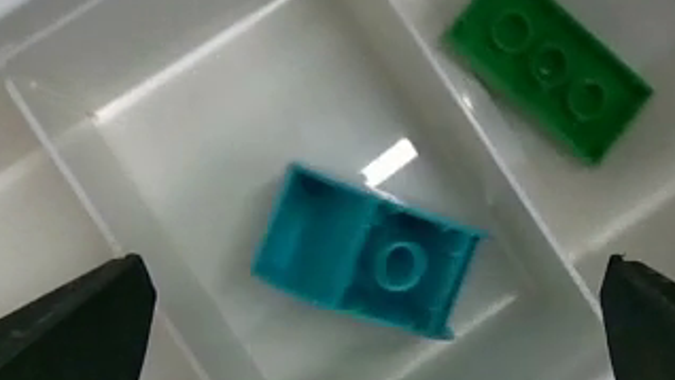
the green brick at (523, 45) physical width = 1.3 in
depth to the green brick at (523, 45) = 10.0 in
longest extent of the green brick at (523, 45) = 2.4 in
